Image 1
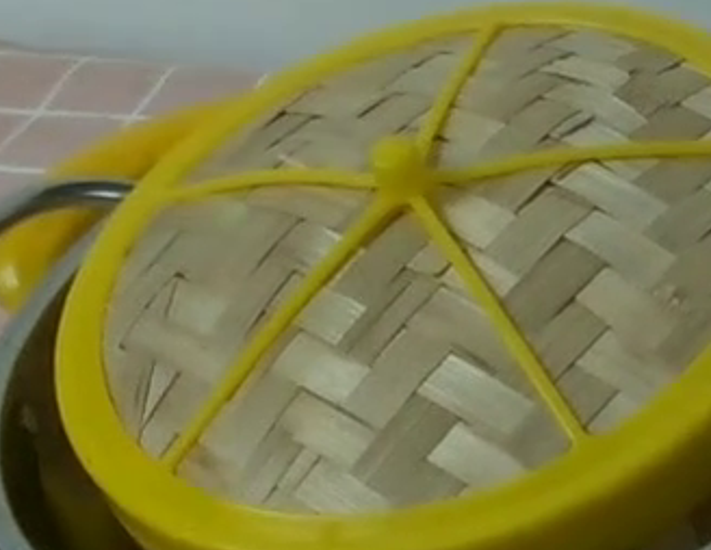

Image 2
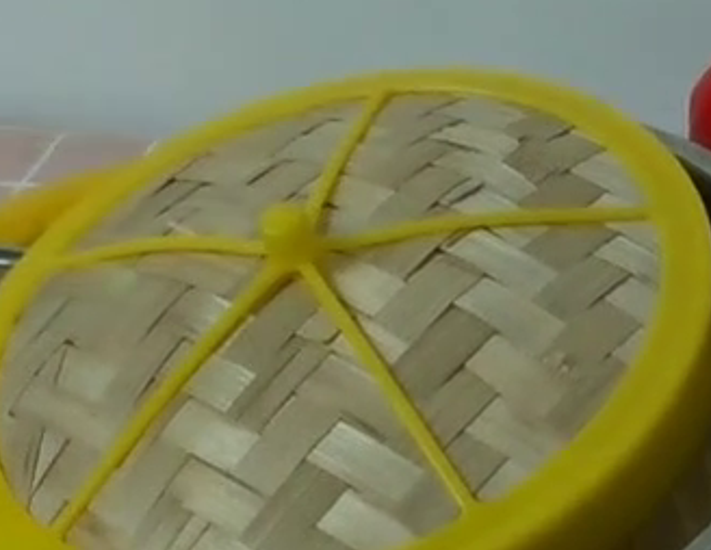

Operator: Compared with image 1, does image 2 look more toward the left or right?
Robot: right
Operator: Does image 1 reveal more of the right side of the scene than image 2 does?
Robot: no
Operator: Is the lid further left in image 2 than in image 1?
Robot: yes
